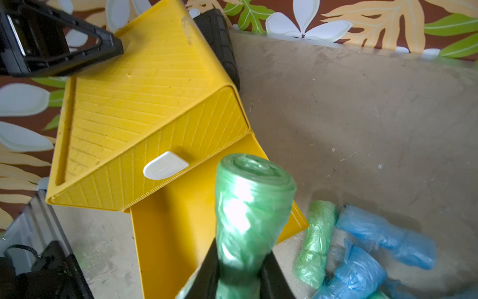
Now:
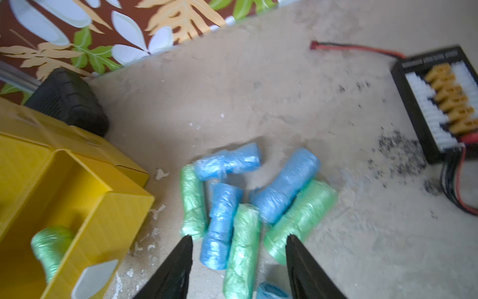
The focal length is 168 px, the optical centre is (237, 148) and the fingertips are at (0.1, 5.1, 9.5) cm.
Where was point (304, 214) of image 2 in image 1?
out of view
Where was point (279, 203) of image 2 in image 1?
out of view
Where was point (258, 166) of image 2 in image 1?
[422, 268]
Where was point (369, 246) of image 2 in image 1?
out of view
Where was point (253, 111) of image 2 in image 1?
[429, 190]
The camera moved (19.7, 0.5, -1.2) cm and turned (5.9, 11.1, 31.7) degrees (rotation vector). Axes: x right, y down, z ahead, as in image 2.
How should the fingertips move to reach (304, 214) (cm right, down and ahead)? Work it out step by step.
Same point in image 1: out of view, so can't triangulate
Estimated depth ≈ 20.1 cm
Right of the camera ≈ 8.0 cm
Down from the camera ≈ 7.3 cm
From the fingertips = (right, down, depth) − fingertips = (8.0, 7.3, 20.1) − (0.1, 5.1, 9.5) = (7.9, 2.2, 10.6) cm
Between the fingers? no
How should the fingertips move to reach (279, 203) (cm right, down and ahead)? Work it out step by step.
Same point in image 1: out of view, so can't triangulate
Estimated depth ≈ 21.6 cm
Right of the camera ≈ 5.3 cm
Down from the camera ≈ 6.5 cm
From the fingertips = (right, down, depth) − fingertips = (5.3, 6.5, 21.6) − (0.1, 5.1, 9.5) = (5.2, 1.4, 12.1) cm
Between the fingers? no
